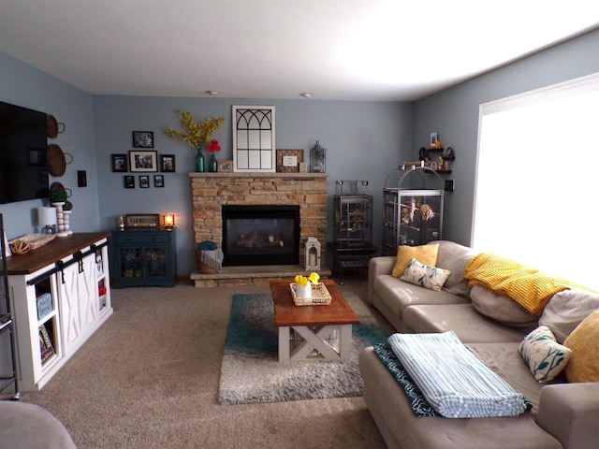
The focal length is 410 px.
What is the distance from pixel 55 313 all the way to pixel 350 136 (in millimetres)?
4084

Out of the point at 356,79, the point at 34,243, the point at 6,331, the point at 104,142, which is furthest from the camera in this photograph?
the point at 104,142

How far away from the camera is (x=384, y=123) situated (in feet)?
18.6

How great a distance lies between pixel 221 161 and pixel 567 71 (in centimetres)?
388

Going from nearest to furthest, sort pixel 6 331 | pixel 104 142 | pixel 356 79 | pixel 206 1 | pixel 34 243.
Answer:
pixel 206 1 → pixel 6 331 → pixel 34 243 → pixel 356 79 → pixel 104 142

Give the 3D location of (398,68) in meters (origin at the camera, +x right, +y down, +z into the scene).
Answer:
(0.91, -1.44, 3.74)

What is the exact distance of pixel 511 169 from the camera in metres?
3.68

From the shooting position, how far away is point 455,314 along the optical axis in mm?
3145

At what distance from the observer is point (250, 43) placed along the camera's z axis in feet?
9.82

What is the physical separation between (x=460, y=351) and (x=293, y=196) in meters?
3.49

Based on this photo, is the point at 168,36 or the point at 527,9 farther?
the point at 168,36

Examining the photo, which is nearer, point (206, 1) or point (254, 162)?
point (206, 1)

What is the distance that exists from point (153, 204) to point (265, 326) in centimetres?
256

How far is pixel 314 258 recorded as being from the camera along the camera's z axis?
5426 mm

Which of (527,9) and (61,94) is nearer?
(527,9)

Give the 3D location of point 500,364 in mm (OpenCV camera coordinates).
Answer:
(1186, 826, 2393)

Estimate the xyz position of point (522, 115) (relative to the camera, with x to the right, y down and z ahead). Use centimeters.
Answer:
(193, -94, 350)

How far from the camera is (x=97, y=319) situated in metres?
3.90

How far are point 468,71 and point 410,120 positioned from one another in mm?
1860

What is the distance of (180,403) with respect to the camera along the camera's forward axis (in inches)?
105

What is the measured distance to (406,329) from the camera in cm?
340

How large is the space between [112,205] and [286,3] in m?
4.05

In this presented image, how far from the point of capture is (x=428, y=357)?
2.23m
